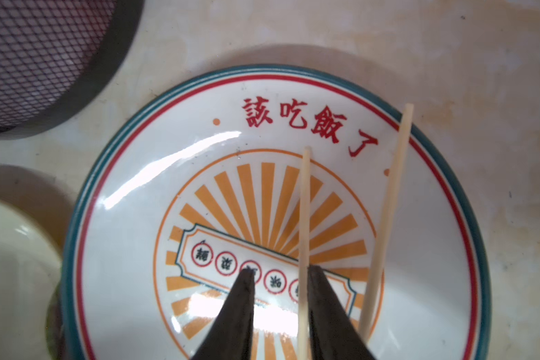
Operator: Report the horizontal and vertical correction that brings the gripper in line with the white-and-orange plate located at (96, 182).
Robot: 9.3 centimetres to the left, 2.5 centimetres up
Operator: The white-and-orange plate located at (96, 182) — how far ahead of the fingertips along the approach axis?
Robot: about 3.5 centimetres
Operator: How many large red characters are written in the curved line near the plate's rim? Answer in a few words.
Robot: Four red characters
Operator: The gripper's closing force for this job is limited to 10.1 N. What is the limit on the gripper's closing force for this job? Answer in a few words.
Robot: 10.1 N
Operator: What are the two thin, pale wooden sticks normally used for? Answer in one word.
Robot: Eating
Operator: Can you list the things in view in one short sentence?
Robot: There is a decorated plate, two pale sticks, dark gripper fingers, part of a black mesh container and part of a pale round dish on a light surface.
